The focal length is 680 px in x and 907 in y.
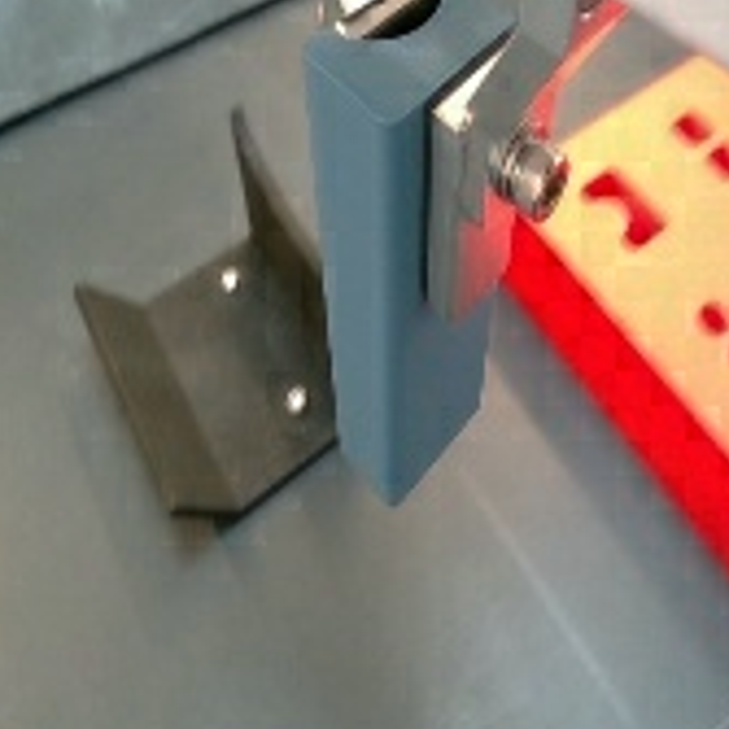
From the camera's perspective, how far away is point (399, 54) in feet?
0.42

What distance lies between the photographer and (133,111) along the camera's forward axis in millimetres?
481

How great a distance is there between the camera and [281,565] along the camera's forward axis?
32.2 centimetres

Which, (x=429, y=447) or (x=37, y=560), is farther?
(x=37, y=560)

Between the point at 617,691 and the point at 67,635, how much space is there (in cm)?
24.5

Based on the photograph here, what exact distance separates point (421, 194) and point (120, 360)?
0.25m

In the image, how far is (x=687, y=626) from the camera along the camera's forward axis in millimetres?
299

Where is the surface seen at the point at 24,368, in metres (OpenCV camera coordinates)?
(-0.187, 0.002, 0.382)

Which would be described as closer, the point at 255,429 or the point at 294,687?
the point at 294,687

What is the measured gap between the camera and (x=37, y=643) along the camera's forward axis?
0.31 m

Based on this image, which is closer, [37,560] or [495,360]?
[37,560]

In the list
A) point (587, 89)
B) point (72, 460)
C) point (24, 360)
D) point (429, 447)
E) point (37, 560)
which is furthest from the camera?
point (587, 89)

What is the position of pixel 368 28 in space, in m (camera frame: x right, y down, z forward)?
(0.001, -0.048, 0.131)

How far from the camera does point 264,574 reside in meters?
0.32

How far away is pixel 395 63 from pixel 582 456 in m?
0.25

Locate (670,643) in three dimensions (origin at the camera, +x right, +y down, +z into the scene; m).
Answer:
(0.136, 0.093, 0.295)

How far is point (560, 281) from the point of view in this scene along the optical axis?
34.5 centimetres

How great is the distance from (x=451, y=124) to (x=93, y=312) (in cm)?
27.7

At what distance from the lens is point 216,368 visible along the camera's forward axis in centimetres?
36.7

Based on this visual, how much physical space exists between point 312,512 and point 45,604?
0.13 metres

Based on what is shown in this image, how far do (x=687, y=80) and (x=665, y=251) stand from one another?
0.362 feet

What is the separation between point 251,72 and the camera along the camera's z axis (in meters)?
0.50

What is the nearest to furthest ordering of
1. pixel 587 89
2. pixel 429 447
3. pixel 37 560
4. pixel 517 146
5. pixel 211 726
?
pixel 517 146 → pixel 429 447 → pixel 211 726 → pixel 37 560 → pixel 587 89
